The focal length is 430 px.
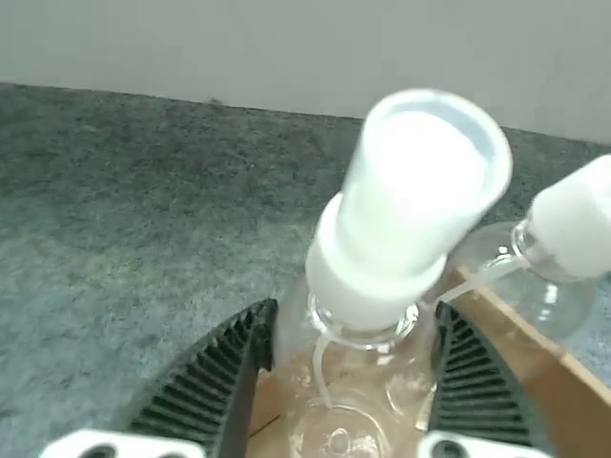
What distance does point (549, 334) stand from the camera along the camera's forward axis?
11.2 centimetres

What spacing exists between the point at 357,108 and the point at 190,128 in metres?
0.114

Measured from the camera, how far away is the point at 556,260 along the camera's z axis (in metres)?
0.096

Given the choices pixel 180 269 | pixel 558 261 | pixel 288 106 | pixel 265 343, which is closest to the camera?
pixel 558 261

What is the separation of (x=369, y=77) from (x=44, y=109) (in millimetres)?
209

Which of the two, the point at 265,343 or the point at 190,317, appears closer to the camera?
the point at 265,343

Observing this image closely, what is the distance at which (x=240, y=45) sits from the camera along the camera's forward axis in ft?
0.879

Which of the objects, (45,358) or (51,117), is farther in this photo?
(51,117)

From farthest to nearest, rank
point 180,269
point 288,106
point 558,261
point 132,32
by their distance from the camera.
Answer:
point 288,106 > point 132,32 > point 180,269 > point 558,261

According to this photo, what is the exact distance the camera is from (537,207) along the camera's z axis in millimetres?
99

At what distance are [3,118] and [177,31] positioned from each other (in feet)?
0.389

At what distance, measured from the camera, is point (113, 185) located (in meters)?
0.238

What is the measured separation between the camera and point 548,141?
0.316 m

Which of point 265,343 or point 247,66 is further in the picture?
point 247,66

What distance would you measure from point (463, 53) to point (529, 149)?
0.284 feet

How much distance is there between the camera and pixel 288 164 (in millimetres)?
265

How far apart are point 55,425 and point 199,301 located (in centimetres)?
6.9

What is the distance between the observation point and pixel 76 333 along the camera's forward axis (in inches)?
7.14

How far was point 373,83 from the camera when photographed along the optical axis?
287mm

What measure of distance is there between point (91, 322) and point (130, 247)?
41 millimetres

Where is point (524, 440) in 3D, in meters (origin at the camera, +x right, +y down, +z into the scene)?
(0.037, 0.037, 0.076)

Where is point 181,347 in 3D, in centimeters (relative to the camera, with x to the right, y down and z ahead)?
(-5.7, 5.0, 18.3)

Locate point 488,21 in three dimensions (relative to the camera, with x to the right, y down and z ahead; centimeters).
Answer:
(10.3, -12.5, 25.9)
